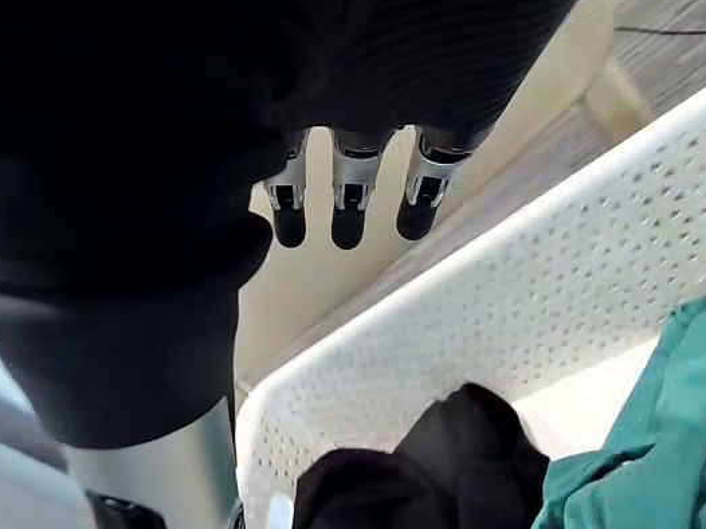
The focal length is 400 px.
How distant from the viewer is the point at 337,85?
6.2cm

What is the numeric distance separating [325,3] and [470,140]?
0.060 meters

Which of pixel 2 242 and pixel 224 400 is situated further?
pixel 224 400

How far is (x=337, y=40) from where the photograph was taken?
2.07 inches

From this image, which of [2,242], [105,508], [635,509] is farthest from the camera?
[635,509]

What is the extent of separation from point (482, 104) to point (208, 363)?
2.54 inches

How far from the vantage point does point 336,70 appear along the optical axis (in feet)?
0.191

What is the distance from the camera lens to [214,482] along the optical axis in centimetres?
7.5

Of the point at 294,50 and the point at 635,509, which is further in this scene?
the point at 635,509

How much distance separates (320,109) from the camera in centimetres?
6.5

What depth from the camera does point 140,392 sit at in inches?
2.35

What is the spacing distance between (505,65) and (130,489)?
0.302ft

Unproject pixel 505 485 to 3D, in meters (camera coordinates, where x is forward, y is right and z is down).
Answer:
(0.234, 0.089, 0.129)

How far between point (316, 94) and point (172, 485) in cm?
7.0

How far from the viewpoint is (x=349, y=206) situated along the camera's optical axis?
0.158m

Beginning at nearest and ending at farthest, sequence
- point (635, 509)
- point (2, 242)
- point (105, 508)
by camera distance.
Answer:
point (2, 242) → point (105, 508) → point (635, 509)

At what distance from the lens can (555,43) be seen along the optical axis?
22.3cm

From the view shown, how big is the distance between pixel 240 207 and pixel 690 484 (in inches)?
7.75

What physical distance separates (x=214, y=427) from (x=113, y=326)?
0.029m

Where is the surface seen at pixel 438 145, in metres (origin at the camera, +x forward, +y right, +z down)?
(0.109, 0.023, -0.031)

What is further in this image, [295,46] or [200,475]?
[200,475]

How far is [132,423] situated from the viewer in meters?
0.062

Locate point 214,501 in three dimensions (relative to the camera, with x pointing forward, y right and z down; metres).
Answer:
(0.077, -0.027, 0.046)
